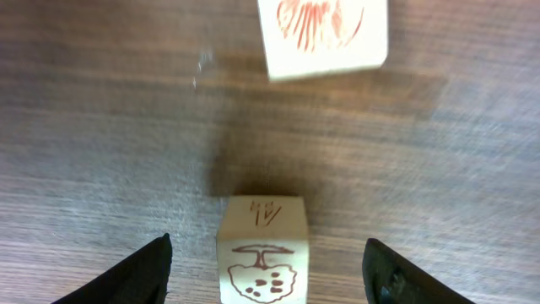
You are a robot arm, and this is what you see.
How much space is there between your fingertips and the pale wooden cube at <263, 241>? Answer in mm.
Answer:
11 mm
